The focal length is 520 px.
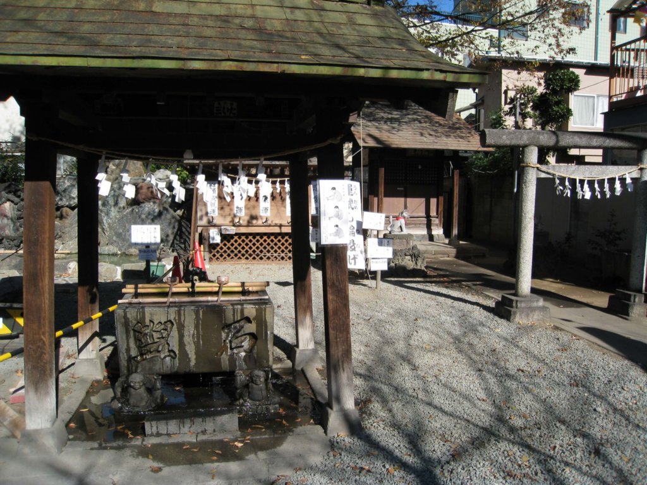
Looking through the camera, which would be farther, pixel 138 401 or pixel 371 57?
pixel 138 401

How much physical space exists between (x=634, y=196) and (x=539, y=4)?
5917 millimetres

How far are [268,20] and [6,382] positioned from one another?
530 centimetres

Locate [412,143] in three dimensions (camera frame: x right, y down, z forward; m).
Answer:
(2.78, -3.07, 16.17)

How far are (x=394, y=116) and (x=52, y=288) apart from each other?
49.8 ft

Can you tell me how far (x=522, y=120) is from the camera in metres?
17.7

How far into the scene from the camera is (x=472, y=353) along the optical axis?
23.2 feet

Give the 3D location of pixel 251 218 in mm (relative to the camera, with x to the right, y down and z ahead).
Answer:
(-2112, -698, 15320)

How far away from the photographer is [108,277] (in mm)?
12453

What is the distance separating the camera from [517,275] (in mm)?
8727

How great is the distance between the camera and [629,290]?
9352 millimetres

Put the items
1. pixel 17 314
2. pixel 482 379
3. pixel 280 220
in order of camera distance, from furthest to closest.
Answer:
pixel 280 220 → pixel 17 314 → pixel 482 379

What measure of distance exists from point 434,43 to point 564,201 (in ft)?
20.6

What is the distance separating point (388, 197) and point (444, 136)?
2830 mm

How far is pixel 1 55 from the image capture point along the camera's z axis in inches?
142

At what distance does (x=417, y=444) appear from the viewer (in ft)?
15.6

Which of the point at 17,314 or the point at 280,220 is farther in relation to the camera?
the point at 280,220

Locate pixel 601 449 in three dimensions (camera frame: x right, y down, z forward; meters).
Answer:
(2.43, 1.81, 4.55)

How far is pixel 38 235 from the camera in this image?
4.44 metres

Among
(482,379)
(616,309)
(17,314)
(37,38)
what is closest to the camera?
(37,38)

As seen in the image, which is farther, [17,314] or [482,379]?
[17,314]

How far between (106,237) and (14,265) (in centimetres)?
425

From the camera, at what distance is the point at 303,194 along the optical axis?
652 cm
